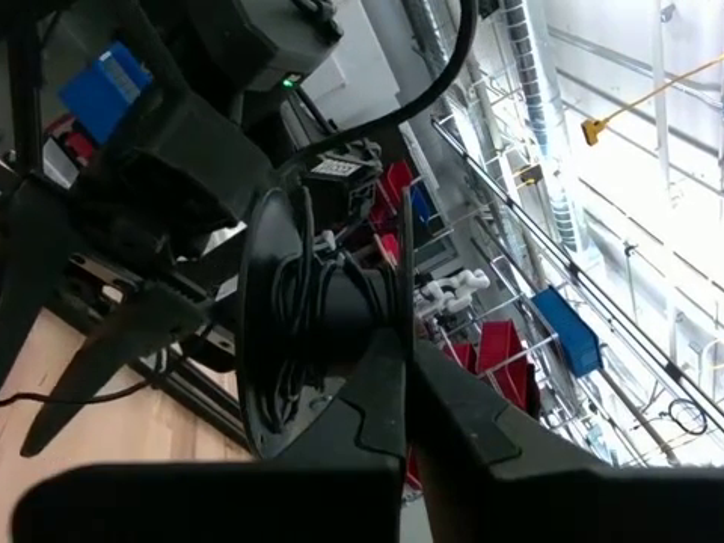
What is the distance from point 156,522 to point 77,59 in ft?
9.13

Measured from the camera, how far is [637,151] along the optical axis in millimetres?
3797

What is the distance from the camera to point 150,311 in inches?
8.20

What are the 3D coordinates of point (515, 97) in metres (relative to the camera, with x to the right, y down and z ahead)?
(1.418, -1.614, 4.517)

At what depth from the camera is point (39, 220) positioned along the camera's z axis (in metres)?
0.19

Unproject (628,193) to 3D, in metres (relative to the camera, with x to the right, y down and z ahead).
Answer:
(2.283, -0.666, 4.173)

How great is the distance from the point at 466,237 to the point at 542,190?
907mm

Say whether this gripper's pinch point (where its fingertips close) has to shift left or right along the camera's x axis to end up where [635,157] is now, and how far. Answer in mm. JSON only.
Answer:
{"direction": "right", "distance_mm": 2145}

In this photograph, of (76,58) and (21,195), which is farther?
(76,58)

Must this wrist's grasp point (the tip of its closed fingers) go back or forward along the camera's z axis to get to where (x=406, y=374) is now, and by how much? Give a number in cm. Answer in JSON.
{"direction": "back", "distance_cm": 2.4}

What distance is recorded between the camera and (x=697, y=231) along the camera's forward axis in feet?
11.82

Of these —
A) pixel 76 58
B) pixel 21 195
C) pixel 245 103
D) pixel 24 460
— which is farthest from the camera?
pixel 76 58

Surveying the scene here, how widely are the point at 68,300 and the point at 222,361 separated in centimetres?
43.9

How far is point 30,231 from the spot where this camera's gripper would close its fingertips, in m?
0.16

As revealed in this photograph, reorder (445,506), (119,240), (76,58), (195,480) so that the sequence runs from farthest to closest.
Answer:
(76,58), (119,240), (445,506), (195,480)

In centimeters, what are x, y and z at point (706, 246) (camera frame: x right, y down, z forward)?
(255.5, -18.4, 359.6)

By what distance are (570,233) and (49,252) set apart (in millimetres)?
5283

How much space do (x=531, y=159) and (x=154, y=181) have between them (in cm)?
508.6

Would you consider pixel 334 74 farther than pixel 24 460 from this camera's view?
Yes

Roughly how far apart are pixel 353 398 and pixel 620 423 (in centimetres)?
521.4

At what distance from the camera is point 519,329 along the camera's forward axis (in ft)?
11.57

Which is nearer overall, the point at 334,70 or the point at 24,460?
the point at 24,460

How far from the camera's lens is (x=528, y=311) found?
3.42 metres

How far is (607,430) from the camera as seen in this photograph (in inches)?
178.86

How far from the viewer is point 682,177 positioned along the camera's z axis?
136.86 inches

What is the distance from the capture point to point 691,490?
0.04 m

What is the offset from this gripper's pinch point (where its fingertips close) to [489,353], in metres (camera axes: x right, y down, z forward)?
(0.838, 0.528, 3.138)
